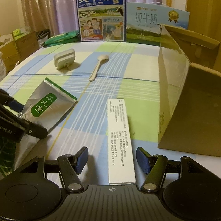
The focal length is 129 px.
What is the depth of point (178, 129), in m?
0.14
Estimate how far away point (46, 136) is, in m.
0.20
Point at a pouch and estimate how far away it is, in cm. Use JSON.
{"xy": [47, 106], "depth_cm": 19.8}
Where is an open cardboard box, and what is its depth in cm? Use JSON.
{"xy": [198, 103], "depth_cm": 10.2}
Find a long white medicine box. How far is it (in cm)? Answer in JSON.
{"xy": [121, 142], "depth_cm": 12.5}
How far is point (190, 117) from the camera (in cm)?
11.8
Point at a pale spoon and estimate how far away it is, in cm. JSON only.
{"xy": [103, 58], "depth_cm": 36.3}
